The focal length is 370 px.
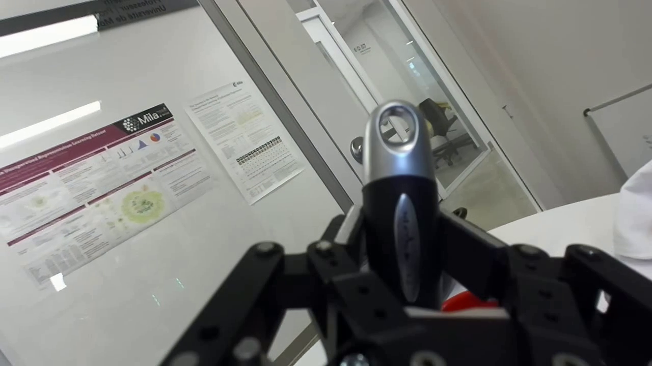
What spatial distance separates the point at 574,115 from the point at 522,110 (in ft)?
0.73

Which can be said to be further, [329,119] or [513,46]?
[513,46]

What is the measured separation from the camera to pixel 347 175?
1248 mm

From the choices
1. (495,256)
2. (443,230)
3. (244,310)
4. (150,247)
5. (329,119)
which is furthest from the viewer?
(150,247)

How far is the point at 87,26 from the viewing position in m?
1.69

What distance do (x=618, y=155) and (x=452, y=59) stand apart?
2.859ft

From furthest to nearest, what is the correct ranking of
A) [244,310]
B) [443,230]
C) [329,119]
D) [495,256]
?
[329,119] → [443,230] → [495,256] → [244,310]

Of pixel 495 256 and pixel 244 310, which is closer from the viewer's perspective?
pixel 244 310

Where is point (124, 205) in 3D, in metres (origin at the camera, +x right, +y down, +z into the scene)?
(-0.830, 0.092, 1.545)

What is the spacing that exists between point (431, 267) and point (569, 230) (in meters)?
0.59

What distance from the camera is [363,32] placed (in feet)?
8.05

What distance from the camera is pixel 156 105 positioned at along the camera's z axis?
5.685ft

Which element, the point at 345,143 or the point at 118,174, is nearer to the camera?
the point at 345,143

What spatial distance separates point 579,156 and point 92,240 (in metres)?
2.20

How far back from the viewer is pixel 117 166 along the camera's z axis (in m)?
1.58

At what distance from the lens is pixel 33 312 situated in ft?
4.29

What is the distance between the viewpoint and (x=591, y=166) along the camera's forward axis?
1811 mm

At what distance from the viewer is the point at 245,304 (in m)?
0.10

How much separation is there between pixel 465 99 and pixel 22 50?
194.1cm

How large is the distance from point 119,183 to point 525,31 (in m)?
1.90

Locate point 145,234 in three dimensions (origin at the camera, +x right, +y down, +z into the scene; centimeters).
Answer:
(-74.4, 21.2, 154.8)

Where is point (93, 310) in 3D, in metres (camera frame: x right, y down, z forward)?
(-0.858, 0.473, 1.388)

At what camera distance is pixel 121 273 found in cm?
146.7
